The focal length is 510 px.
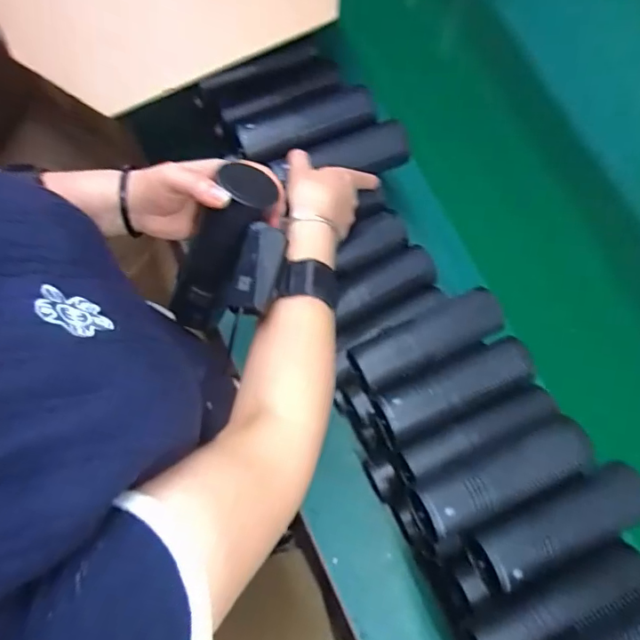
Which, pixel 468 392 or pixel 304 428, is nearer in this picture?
pixel 304 428

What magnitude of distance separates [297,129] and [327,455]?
1.278 ft

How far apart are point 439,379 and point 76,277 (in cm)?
35.5

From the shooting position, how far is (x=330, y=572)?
0.596 metres

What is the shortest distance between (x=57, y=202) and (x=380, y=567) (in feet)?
1.697

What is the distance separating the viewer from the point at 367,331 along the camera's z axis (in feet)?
1.806

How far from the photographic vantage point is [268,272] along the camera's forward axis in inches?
15.74

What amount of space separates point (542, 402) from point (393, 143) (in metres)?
0.322

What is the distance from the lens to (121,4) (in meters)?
0.636

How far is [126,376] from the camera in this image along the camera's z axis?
0.822 ft

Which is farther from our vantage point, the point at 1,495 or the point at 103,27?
the point at 103,27

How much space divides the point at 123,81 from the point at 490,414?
0.627m

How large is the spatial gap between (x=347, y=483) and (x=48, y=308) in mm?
453

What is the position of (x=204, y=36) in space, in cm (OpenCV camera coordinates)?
(-14.4, -35.3, 63.3)

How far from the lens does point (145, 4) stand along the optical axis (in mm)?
631

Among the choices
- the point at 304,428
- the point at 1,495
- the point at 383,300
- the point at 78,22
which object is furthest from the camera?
the point at 78,22

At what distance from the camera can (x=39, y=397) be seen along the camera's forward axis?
207mm

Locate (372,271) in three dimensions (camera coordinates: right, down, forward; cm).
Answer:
(6.0, -5.6, 58.7)

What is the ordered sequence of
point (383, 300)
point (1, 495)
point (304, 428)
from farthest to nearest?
point (383, 300) → point (304, 428) → point (1, 495)

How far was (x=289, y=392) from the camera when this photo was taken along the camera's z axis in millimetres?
354

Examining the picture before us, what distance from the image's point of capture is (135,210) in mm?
428

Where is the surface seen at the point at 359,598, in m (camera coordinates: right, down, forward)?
(0.046, 0.323, 0.589)

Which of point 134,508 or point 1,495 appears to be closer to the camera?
point 1,495
